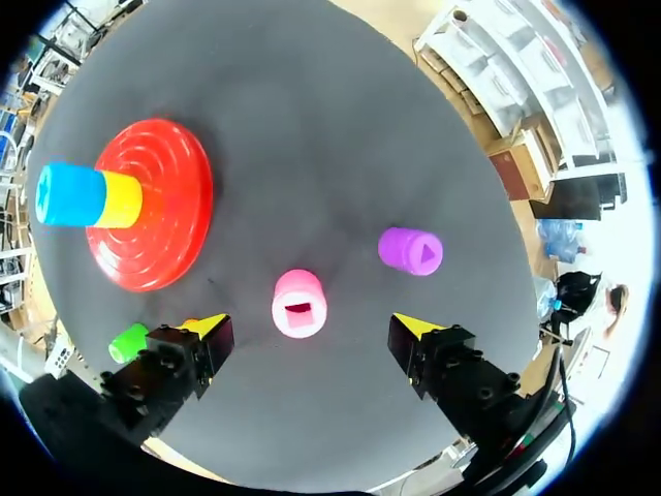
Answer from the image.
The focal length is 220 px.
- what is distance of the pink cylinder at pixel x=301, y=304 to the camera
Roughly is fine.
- 137 millimetres
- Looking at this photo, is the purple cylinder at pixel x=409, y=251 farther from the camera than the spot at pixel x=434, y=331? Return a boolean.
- true
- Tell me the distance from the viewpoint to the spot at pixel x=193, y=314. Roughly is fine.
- 179 millimetres
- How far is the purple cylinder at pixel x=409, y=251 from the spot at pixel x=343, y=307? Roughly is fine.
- 84 millimetres
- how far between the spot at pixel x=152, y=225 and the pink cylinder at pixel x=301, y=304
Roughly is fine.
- 144 millimetres
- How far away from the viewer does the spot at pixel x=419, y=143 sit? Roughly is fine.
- 186 millimetres
